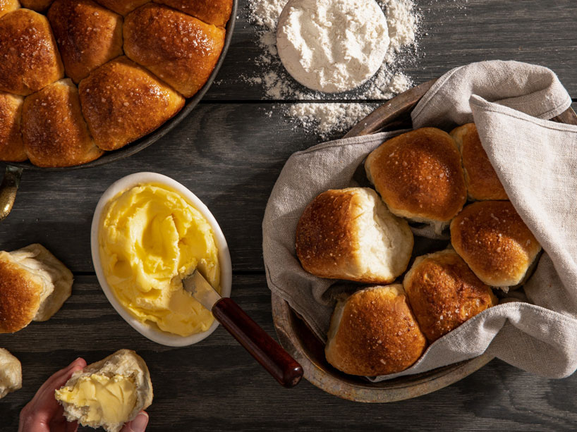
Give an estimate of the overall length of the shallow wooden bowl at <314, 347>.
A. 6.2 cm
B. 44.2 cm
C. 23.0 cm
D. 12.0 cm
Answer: C
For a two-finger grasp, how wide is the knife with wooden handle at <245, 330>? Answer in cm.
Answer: 1.6 cm
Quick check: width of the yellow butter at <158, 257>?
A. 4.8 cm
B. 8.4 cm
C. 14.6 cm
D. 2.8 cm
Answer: B
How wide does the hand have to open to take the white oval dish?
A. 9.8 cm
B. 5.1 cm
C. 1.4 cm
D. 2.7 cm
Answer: A
